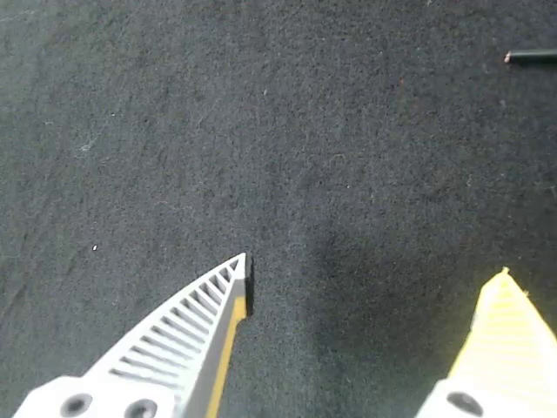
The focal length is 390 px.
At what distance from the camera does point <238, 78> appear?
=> About 0.175 m
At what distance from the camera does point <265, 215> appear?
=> About 0.159 m
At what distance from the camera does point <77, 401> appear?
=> About 0.074 m
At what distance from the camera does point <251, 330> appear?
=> About 0.152 m
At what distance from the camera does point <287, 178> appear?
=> About 0.159 m
